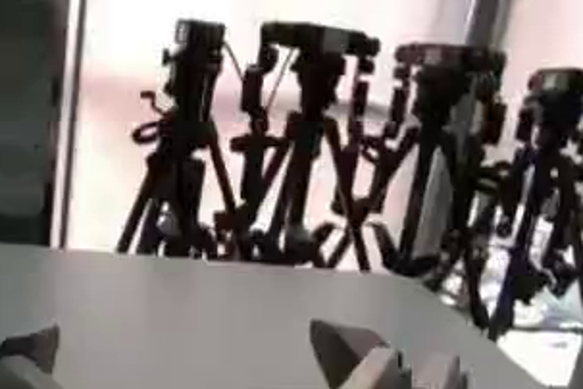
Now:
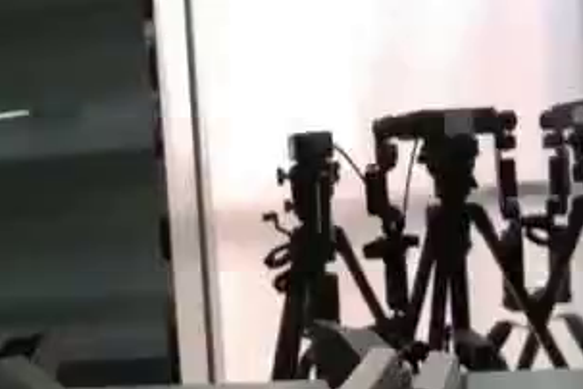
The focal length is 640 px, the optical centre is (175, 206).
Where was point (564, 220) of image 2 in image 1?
[394, 144]
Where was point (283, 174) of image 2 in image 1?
[169, 56]
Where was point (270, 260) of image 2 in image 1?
[136, 135]
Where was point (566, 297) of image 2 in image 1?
[379, 208]
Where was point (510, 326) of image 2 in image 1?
[333, 227]
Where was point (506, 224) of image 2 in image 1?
[348, 139]
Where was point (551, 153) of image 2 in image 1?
[397, 83]
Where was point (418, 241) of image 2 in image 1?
[276, 142]
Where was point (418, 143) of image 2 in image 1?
[294, 52]
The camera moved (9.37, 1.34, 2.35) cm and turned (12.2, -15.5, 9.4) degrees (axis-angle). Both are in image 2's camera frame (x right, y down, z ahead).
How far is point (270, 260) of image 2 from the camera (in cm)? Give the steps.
Match in image 1: (136, 135)
Lens distortion: small
Without the rotation = (136, 135) rotated by (-12.2, 15.5, -9.4) degrees = (311, 265)
Disparity in x = 311 - 270 = 41 px
Pixels from centre = 311 - 175 = 136 px
Depth = (focal length * move right - pixels from centre * move ahead) / disparity = (640 * 9.37 - 136 * 2.35) / 41 = (5996.8 - 319.6) / 41 = 5677.2 / 41 = 138.5 cm
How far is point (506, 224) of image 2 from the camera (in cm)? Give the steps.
Match in image 1: (348, 139)
Lens distortion: small
Without the rotation = (348, 139) rotated by (-12.2, 15.5, -9.4) degrees = (548, 230)
Disparity in x = 548 - 506 = 42 px
Pixels from centre = 548 - 175 = 373 px
Depth = (focal length * move right - pixels from centre * move ahead) / disparity = (640 * 9.37 - 373 * 2.35) / 42 = (5996.8 - 876.55) / 42 = 5120.25 / 42 = 121.9 cm
